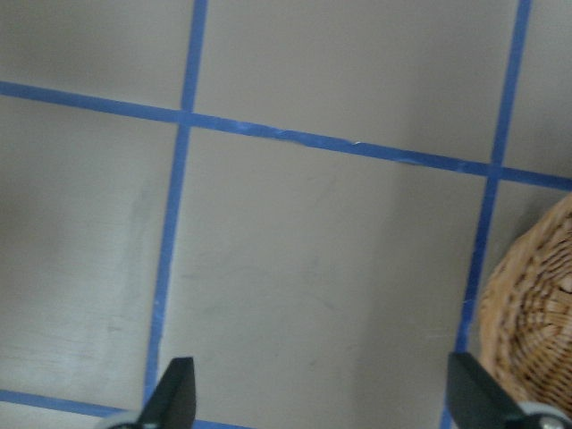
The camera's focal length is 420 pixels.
**What's the 3D distance pixel (280, 396) to pixel (264, 218)?
Options: 14.2 cm | 25.2 cm**
14.2 cm

**Less than 80 cm from the camera: is that where pixel (465, 231) is?
Options: No | Yes**
Yes

**Tell me the distance between the camera and pixel (264, 218).
Options: 47.3 cm | 31.5 cm**
31.5 cm

**Along the viewing direction, how far away is pixel (82, 24)?
Options: 30.0 cm | 50.2 cm**
30.0 cm

